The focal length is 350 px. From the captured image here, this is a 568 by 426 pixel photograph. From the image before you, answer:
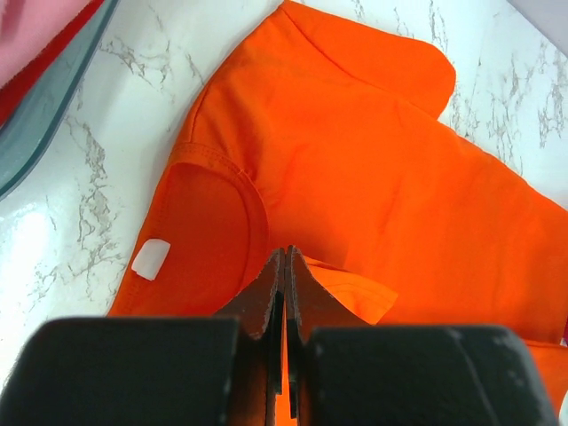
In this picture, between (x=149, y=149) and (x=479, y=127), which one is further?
(x=479, y=127)

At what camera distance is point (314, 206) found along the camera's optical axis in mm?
284

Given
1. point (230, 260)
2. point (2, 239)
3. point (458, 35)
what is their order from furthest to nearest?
1. point (458, 35)
2. point (230, 260)
3. point (2, 239)

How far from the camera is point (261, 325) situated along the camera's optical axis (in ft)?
0.239

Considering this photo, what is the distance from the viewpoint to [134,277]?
224 millimetres

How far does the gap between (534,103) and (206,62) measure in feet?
1.382

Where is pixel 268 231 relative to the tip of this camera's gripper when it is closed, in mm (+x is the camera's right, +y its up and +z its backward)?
(-14, 6, -114)

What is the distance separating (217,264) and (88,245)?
8.3 cm

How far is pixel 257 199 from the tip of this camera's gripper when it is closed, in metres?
0.114

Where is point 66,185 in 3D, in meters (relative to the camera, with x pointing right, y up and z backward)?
(-0.135, 0.018, -0.208)

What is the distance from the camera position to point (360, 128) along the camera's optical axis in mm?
295

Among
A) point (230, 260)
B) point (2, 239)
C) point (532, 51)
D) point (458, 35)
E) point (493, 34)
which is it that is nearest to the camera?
point (2, 239)

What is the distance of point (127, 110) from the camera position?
222 millimetres

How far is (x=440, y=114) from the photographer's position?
1.175 feet

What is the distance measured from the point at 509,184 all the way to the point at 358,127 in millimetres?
227

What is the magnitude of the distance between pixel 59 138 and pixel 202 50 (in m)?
0.110

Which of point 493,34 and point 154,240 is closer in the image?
point 154,240

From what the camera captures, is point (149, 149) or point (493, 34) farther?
point (493, 34)

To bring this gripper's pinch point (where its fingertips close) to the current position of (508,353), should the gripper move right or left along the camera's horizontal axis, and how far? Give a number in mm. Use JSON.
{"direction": "right", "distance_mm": 22}

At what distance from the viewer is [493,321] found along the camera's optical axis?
41.0 cm

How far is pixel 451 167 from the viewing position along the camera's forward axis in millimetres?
352

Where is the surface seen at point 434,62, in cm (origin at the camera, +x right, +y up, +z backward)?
(13.2, 13.8, -31.4)

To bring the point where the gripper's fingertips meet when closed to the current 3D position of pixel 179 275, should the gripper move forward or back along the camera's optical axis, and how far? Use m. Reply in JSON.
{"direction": "forward", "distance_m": 0.086}

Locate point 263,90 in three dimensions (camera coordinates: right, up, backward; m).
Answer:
(-0.019, 0.092, -0.257)

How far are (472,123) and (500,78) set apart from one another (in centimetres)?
7.7

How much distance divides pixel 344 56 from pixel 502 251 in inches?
11.82

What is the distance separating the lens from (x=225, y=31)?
0.818 ft
